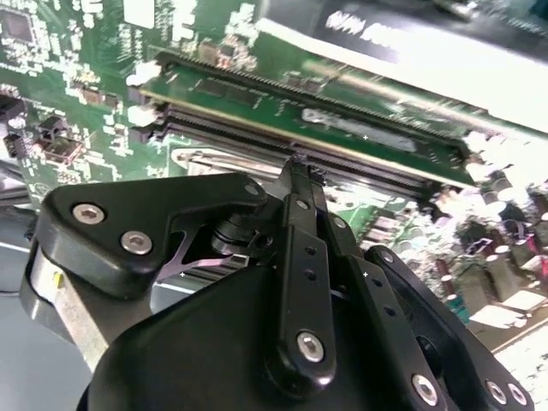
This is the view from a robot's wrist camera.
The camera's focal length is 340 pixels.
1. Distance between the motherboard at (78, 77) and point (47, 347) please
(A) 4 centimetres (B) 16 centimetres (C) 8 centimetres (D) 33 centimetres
B
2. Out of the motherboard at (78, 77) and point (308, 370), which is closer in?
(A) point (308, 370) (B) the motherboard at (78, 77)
A
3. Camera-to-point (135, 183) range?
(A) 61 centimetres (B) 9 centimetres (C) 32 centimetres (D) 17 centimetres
B
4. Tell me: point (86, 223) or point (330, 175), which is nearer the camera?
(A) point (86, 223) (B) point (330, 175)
A
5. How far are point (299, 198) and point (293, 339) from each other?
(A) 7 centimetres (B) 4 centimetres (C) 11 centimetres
A
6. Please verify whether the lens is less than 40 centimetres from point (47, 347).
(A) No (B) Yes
B
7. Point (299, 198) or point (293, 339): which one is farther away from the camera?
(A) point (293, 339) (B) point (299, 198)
B
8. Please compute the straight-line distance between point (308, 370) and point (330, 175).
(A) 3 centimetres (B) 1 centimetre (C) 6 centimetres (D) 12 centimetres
D
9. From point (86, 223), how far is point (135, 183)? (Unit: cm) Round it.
2 centimetres
